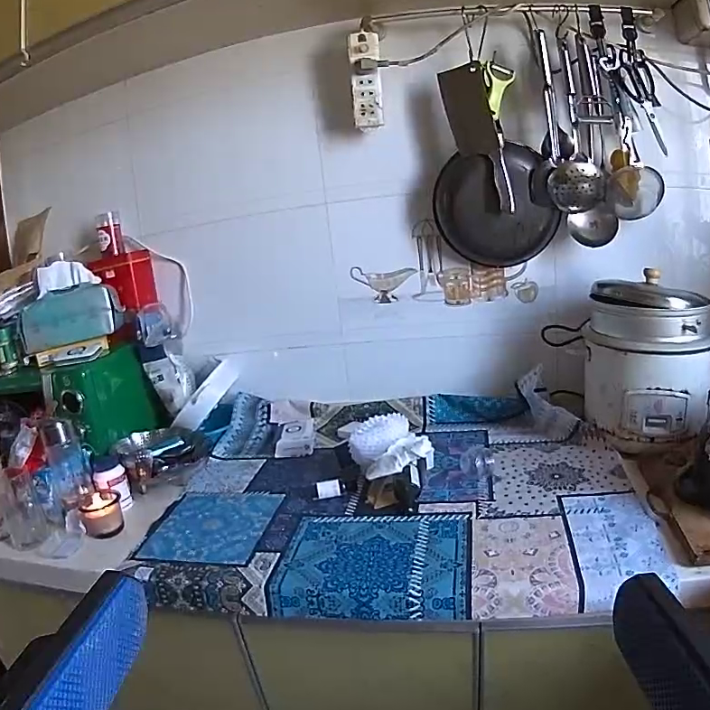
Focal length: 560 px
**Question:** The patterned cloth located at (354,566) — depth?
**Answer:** It's about 70.5 cm away.

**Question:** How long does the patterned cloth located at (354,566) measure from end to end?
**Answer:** 24.9 cm or so.

